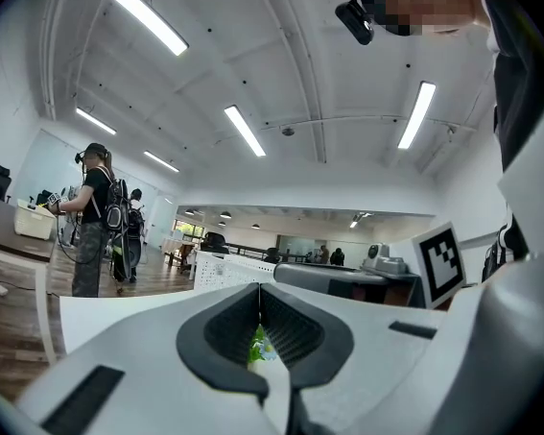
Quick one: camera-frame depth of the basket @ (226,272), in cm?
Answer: ~43.3cm
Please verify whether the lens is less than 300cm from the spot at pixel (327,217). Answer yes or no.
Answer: no
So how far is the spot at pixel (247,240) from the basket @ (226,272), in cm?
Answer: ~521.1cm
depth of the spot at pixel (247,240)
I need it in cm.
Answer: ~552.6cm
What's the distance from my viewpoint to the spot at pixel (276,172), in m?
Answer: ~3.995m
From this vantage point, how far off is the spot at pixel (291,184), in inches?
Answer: ~148.7in
